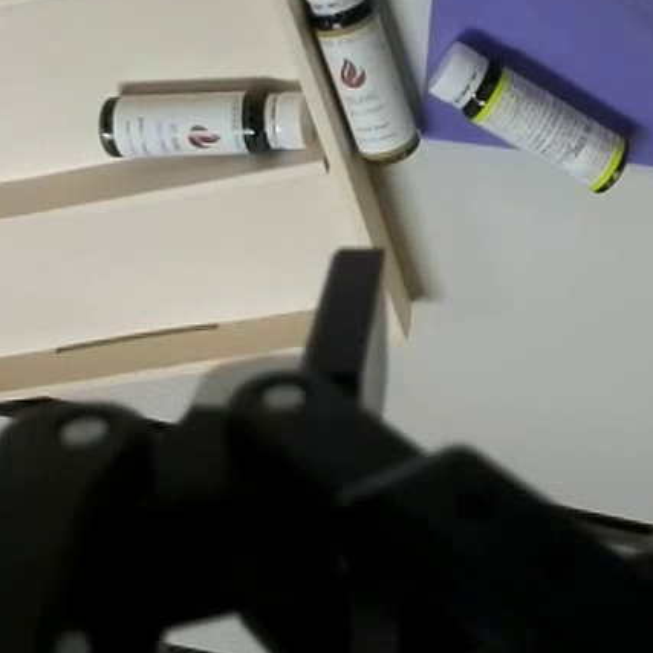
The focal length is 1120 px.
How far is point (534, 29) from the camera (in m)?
0.42
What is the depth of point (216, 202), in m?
0.46
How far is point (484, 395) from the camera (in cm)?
52.1
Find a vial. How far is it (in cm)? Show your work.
Location: (500, 100)
Endpoints: (437, 64), (621, 172)
Size in the image = sqrt((621 - 437)^2 + (172 - 64)^2) = 213 px
True size ≈ 8.0 cm
Depth = focal length * true size / size in the image = 1120 * 8.0 / 213 = 42.1 cm
